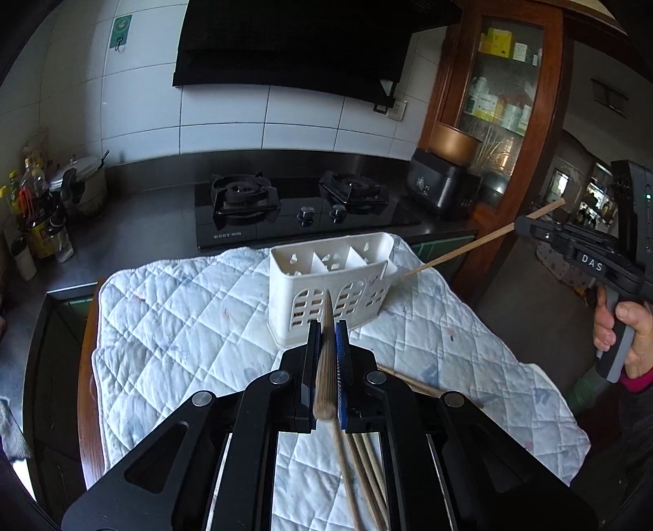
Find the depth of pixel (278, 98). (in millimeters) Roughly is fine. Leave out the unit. 803
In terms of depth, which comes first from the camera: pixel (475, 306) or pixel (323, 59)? pixel (323, 59)
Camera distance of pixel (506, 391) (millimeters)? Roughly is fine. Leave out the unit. 336
